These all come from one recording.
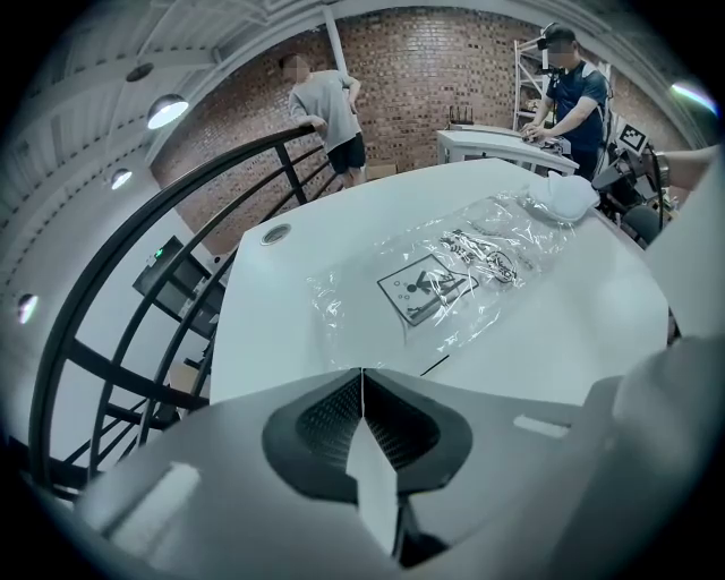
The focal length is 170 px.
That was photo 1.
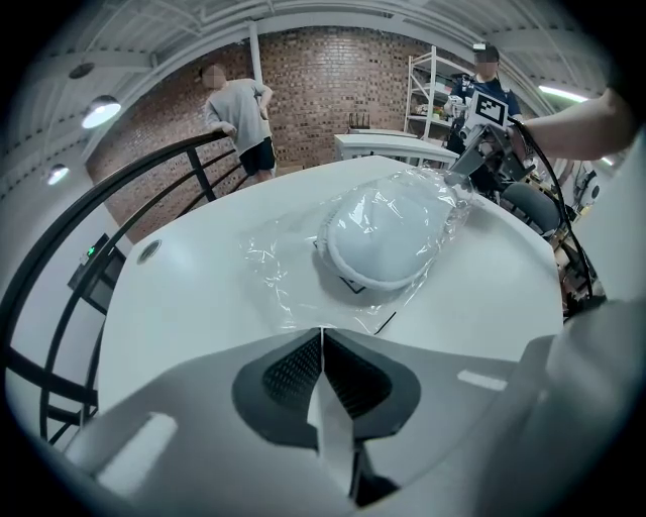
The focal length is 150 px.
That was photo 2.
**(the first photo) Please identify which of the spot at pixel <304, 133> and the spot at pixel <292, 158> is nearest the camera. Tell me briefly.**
I'd say the spot at pixel <304, 133>.

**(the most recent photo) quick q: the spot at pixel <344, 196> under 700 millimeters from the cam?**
Yes.

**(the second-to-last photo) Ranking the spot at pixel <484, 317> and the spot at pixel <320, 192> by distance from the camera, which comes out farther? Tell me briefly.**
Looks like the spot at pixel <320, 192>.

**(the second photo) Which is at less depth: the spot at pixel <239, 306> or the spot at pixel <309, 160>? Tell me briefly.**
The spot at pixel <239, 306>, it seems.

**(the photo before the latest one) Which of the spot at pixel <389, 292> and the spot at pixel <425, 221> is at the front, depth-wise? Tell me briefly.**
It looks like the spot at pixel <389, 292> is nearer.

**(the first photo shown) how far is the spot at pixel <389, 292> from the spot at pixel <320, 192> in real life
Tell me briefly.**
That's roughly 1598 millimeters.

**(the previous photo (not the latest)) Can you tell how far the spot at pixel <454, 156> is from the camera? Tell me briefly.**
700 millimeters.

